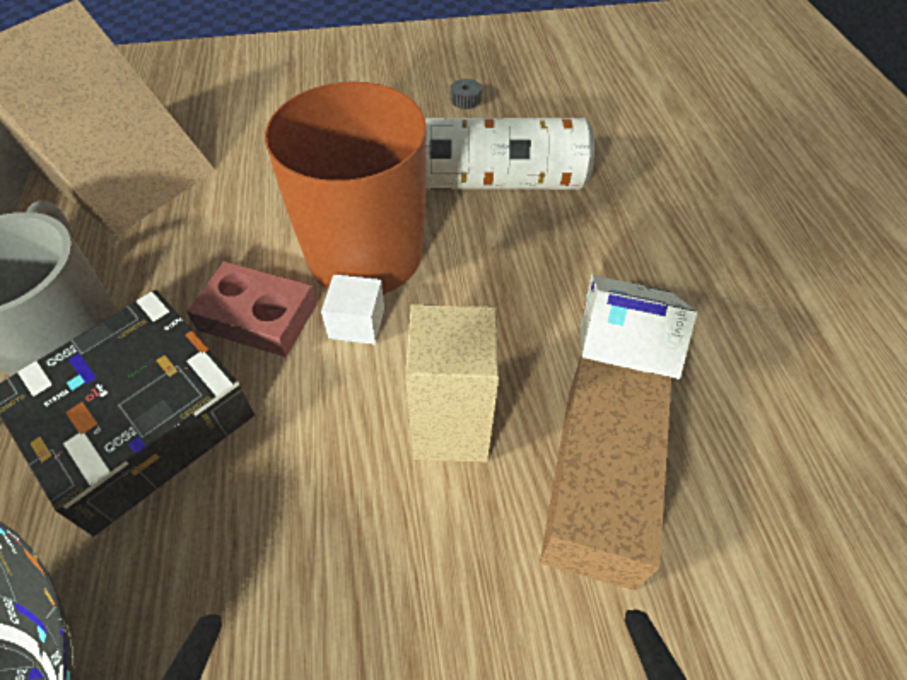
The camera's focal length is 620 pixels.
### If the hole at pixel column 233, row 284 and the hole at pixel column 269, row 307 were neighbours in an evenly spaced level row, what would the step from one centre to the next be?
about 33 millimetres

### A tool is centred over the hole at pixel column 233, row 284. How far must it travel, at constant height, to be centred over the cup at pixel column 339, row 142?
about 93 millimetres

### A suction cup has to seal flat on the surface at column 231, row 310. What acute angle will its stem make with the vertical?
about 0°

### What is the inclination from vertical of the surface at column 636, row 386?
about 90°

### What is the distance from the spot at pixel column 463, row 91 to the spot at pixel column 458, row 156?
about 127 millimetres

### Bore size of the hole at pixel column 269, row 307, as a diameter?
about 22 millimetres

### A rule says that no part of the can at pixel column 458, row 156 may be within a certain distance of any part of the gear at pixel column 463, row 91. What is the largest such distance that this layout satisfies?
about 68 millimetres

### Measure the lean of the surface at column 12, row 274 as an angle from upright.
about 2°

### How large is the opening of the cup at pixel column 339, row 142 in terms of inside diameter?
about 92 millimetres

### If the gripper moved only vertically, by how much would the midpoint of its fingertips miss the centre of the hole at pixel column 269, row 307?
about 231 millimetres

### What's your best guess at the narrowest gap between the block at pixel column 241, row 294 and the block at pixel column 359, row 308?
about 15 millimetres

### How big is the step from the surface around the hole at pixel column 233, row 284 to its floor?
about 10 millimetres

